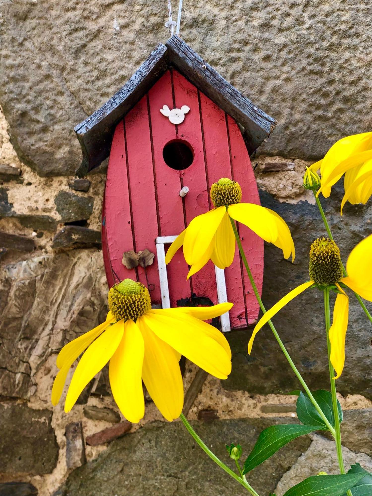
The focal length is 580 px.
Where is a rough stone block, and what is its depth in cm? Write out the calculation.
Position in the image: (76, 238)
Opposite edges: (53, 239), (100, 237)
Size in the image = √((100 − 53)² + (239 − 237)²) = 47 px
Physical size ≈ 4.5 cm
Depth = focal length × physical size / size in the image = 580 × 4.5 / 47 = 55.5 cm
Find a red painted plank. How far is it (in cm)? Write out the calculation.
Position in the image: (214, 174)
Opposite edges: (202, 93), (240, 325)
Size in the image = √((240 − 202)² + (325 − 93)²) = 235 px
Physical size ≈ 19.3 cm
Depth = focal length × physical size / size in the image = 580 × 19.3 / 235 = 47.6 cm
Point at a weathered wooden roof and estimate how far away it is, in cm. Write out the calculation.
Position in the image: (142, 82)
Opposite edges: (76, 126), (241, 93)
Size in the image = √((241 − 76)² + (126 − 93)²) = 168 px
Physical size ≈ 13.3 cm
Depth = focal length × physical size / size in the image = 580 × 13.3 / 168 = 45.9 cm
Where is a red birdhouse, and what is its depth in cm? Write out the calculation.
Position in the image: (176, 174)
Opposite edges: (162, 45), (190, 303)
Size in the image = √((190 − 162)² + (303 − 45)²) = 260 px
Physical size ≈ 21.0 cm
Depth = focal length × physical size / size in the image = 580 × 21.0 / 260 = 46.8 cm
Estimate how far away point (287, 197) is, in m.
0.56
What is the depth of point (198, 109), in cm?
48.5
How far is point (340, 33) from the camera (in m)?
0.58
